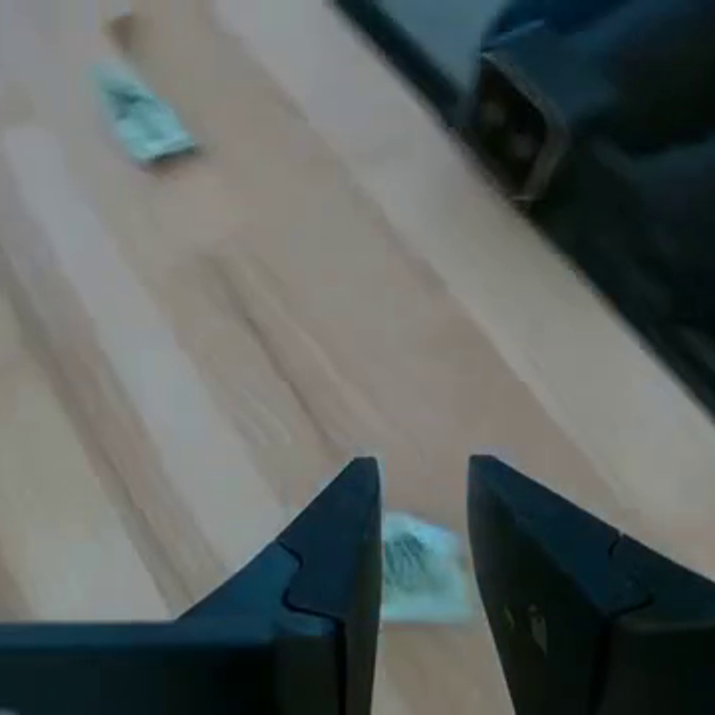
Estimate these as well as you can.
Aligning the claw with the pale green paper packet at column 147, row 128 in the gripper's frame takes 9.7 cm to the left and 5.7 cm up.
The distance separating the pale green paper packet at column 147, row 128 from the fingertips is 21.5 cm.
